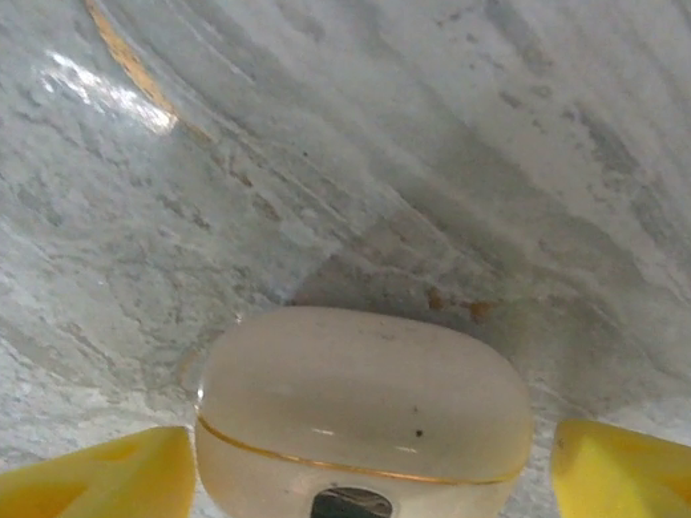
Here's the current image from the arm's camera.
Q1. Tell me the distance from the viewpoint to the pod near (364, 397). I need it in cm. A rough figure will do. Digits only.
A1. 7

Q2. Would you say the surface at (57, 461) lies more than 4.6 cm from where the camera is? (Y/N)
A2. Y

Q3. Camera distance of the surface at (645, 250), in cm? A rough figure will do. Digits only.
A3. 8

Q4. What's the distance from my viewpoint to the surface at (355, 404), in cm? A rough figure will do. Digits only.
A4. 7

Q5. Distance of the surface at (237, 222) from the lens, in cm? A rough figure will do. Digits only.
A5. 8

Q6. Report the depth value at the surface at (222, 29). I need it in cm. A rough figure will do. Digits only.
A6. 7

